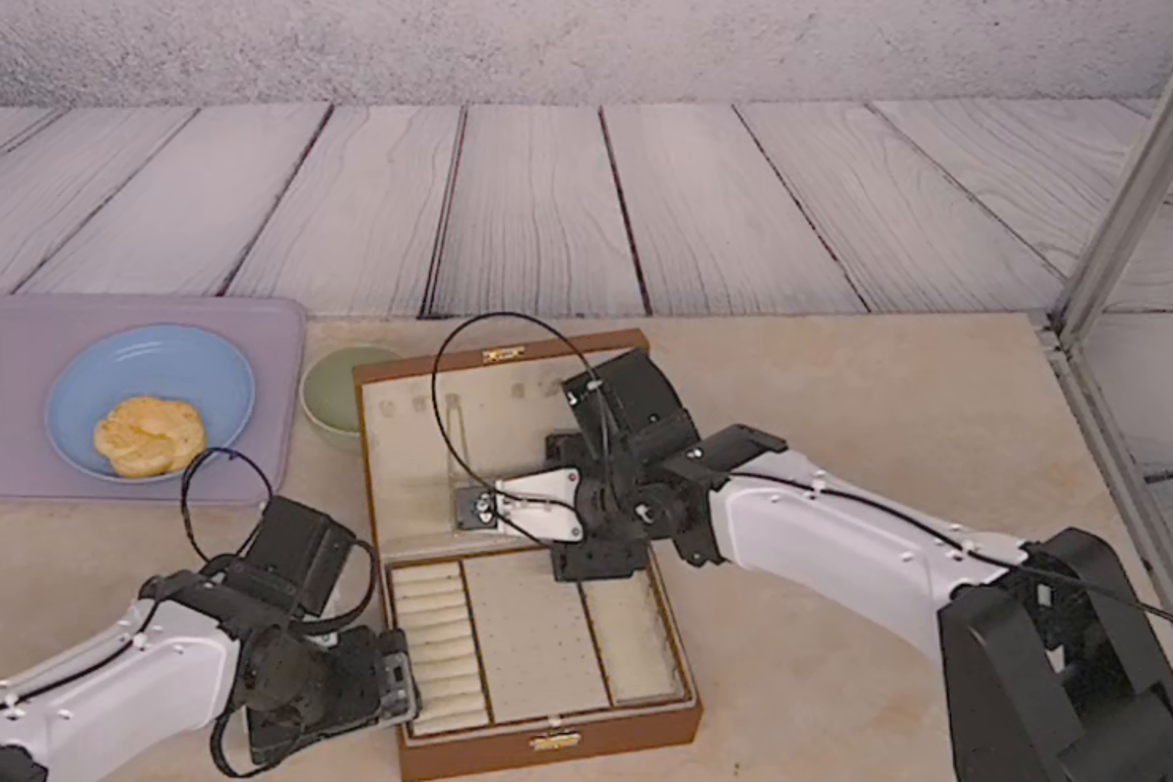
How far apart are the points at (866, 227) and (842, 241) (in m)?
0.027
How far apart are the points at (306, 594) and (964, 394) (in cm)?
76.5
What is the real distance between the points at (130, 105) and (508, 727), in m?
0.640
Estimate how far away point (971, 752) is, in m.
0.553
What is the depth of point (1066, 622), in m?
0.578
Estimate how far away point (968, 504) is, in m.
1.092
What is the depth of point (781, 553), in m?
0.662
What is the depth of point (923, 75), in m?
1.055
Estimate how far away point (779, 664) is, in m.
0.975
